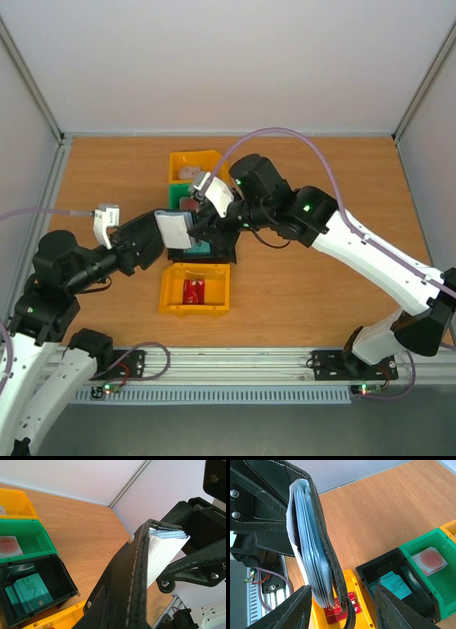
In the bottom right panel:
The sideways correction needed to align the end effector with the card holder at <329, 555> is 0.008m left.
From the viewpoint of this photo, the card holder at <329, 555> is 0.085m away.
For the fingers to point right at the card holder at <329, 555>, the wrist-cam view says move up.
